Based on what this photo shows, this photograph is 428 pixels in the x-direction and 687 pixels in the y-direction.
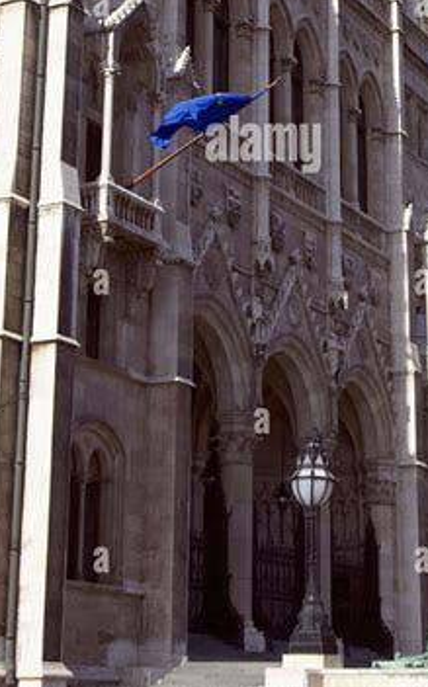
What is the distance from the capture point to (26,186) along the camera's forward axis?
29.1 m

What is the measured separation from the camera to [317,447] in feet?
93.2

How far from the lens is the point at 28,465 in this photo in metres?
28.1

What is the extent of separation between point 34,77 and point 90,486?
25.6ft

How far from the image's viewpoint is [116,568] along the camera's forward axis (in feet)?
102

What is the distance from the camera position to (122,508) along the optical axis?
31.3m

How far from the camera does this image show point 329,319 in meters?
41.0

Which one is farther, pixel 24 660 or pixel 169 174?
pixel 169 174

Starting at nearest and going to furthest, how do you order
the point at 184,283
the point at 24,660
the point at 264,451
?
the point at 24,660 → the point at 184,283 → the point at 264,451

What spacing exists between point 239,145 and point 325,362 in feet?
20.4

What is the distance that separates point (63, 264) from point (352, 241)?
53.1 ft

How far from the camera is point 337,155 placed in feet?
139

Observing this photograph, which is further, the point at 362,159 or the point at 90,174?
the point at 362,159

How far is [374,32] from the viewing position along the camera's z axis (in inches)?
1853

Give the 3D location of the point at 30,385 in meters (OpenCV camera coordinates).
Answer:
(-3.18, 0.72, 28.33)

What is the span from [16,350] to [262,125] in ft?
40.6

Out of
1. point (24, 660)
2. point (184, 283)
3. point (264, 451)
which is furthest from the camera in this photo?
point (264, 451)

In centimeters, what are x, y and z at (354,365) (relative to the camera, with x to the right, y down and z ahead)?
(367, 58, 4233)

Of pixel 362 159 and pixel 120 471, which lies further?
pixel 362 159

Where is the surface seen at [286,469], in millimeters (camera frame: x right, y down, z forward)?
(1838, 3179, 41401)

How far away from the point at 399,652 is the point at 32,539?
18.2 metres

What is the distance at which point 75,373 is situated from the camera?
2928cm

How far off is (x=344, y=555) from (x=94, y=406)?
47.7ft
